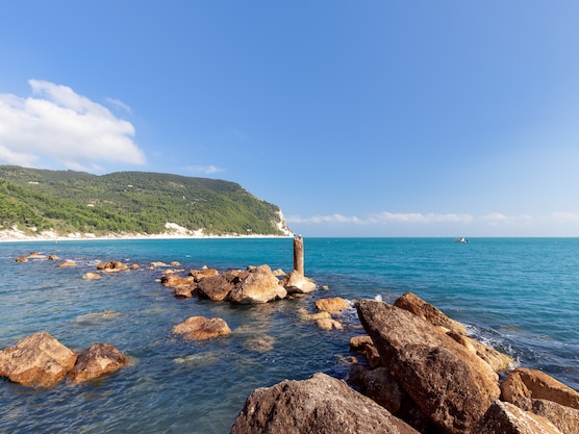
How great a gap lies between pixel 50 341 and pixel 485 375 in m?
16.9

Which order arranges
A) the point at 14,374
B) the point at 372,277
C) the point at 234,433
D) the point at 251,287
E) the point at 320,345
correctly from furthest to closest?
the point at 372,277, the point at 251,287, the point at 320,345, the point at 14,374, the point at 234,433

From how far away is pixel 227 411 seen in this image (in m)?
9.09

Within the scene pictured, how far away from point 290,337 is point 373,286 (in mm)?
19497

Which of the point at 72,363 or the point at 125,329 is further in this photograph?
the point at 125,329

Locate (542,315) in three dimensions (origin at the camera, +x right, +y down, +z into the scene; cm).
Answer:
(1972, 779, 2093)

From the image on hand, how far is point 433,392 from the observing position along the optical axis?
7.35 metres

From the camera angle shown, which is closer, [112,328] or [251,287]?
[112,328]

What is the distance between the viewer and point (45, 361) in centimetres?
1134

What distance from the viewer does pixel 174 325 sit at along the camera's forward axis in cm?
1759

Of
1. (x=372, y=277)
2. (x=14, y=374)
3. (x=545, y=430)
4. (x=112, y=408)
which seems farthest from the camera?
(x=372, y=277)

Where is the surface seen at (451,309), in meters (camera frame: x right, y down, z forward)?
(13.60, 7.85, 22.81)

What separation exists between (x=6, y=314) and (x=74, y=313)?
4.25m

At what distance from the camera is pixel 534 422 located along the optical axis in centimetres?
478

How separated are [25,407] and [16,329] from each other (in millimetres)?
10461

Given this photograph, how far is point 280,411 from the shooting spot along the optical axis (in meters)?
5.76

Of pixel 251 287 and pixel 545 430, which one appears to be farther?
pixel 251 287

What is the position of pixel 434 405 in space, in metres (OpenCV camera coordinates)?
(3.87, 5.03, 7.24)

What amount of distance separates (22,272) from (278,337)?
41.4m

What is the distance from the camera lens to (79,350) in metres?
14.0

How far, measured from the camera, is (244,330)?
16.9 metres

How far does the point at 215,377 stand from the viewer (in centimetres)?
1119

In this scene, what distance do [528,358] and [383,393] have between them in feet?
34.7
